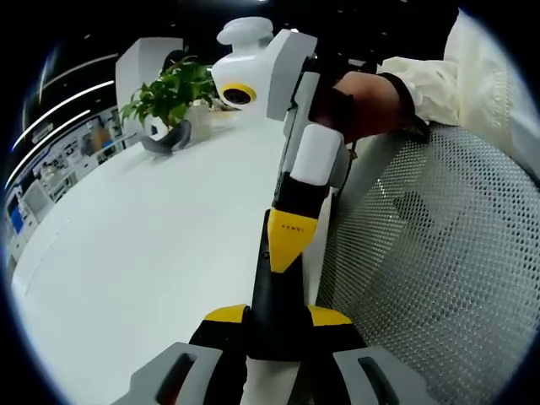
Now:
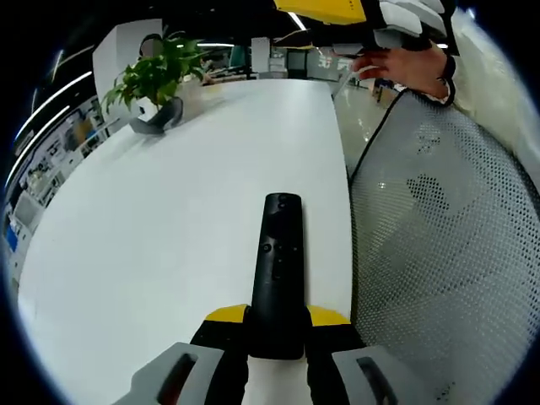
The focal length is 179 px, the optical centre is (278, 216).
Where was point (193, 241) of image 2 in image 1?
[176, 252]
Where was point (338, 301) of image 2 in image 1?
hidden
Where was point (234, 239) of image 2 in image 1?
[212, 253]
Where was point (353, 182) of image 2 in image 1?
[339, 205]
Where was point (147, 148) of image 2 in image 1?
[155, 165]
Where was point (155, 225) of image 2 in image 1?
[148, 234]
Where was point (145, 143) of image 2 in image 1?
[154, 161]
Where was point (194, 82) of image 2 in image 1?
[203, 107]
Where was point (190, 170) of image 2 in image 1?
[187, 190]
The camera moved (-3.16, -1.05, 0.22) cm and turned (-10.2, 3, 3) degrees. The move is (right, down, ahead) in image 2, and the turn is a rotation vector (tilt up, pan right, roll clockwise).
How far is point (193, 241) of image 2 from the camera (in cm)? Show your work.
Same point in image 1: (176, 252)
Lens distortion: too large to triangulate
Depth ≈ 16.4 cm
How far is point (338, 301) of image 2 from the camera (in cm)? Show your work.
Same point in image 1: hidden, so can't triangulate
Depth ≈ 12.3 cm
